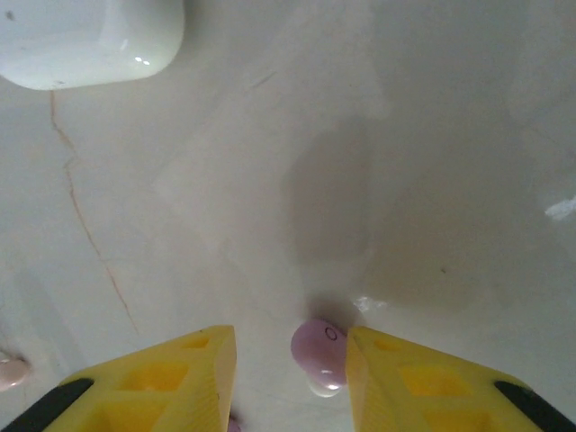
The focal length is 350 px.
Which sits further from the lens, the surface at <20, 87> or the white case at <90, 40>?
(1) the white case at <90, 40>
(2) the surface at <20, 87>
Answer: 2
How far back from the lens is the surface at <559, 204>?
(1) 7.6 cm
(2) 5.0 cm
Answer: 1
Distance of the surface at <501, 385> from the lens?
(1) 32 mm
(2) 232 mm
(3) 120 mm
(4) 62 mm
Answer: 4
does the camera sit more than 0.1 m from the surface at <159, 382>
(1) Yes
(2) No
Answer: 2
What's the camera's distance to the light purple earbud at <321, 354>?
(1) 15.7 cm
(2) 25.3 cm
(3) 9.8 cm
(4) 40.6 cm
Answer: 3
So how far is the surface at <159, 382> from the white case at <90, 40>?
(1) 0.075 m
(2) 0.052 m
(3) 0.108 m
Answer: 1
